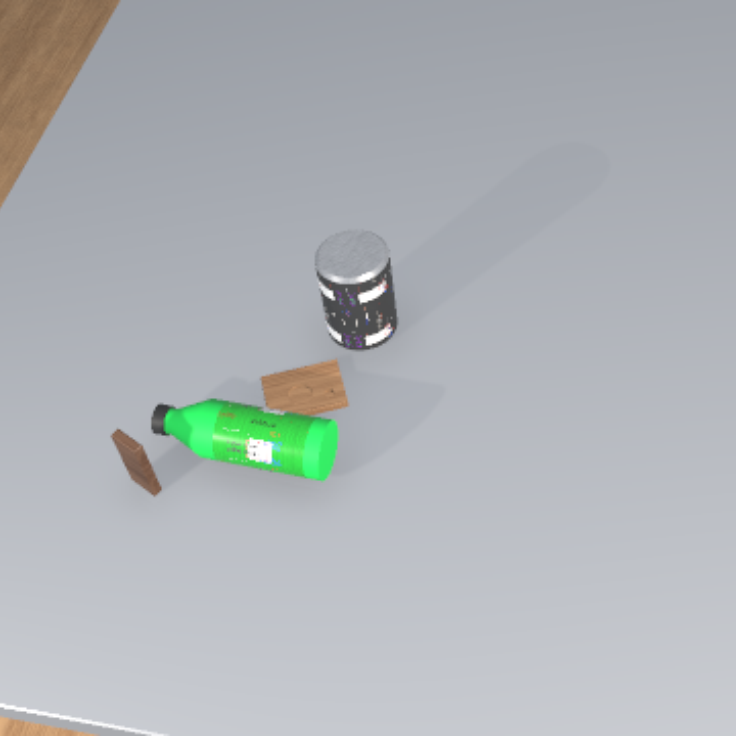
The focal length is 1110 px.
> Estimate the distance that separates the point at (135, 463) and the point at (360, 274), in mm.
approx. 279 mm
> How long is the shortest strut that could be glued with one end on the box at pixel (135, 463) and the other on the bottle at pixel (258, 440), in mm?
approx. 34 mm
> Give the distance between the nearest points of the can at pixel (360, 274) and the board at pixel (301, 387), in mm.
approx. 19 mm
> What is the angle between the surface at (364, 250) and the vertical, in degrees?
approx. 90 degrees
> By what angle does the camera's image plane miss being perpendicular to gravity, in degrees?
approx. 39 degrees
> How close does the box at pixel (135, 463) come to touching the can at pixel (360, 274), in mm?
approx. 237 mm
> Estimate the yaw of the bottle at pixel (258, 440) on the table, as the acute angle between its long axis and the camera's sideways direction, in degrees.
approx. 16 degrees
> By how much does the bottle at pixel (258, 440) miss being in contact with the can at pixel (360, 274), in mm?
approx. 112 mm
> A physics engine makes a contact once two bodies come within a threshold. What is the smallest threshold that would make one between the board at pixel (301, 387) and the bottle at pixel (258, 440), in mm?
approx. 12 mm
